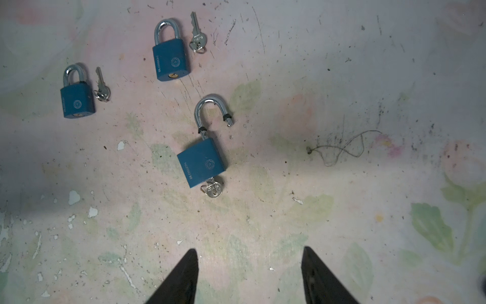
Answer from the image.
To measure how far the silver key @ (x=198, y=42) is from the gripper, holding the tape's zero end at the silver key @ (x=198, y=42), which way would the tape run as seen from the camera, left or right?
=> right
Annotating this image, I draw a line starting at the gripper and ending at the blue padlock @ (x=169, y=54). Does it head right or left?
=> left
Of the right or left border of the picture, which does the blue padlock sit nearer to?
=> left
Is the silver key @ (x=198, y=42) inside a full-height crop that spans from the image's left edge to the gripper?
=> yes
